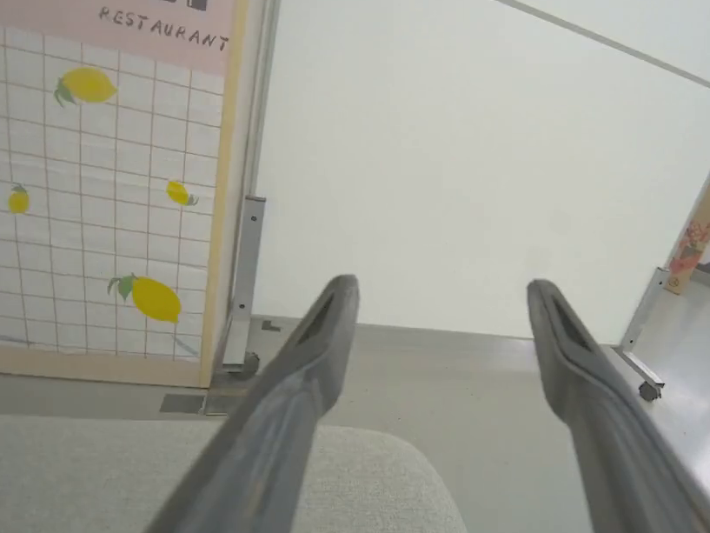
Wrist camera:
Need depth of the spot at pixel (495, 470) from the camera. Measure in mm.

856 millimetres.

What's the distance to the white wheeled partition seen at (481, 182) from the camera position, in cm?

98.8 centimetres.

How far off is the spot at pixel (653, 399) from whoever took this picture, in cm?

110.3 centimetres.

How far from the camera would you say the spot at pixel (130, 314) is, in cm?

84.9 centimetres.

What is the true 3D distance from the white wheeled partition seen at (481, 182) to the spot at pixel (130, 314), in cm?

76.8 centimetres.

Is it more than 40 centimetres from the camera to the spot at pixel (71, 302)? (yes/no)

Yes.

